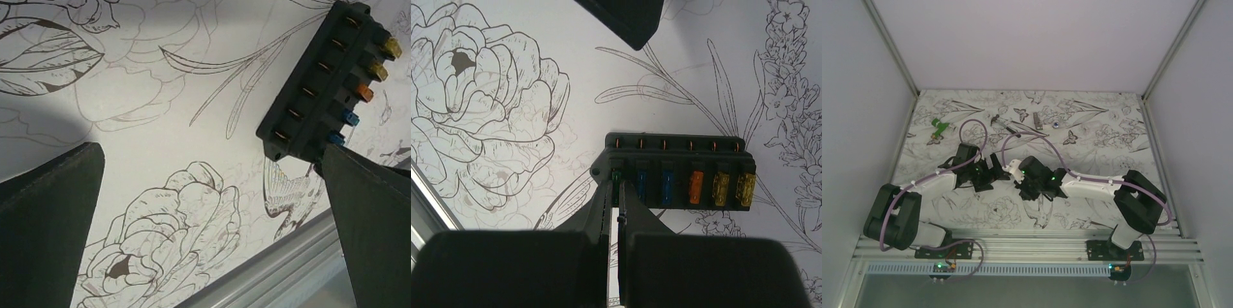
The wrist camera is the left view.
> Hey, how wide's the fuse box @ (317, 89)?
44 mm.
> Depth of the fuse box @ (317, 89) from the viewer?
219 mm.
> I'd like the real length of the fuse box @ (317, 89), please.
90 mm.
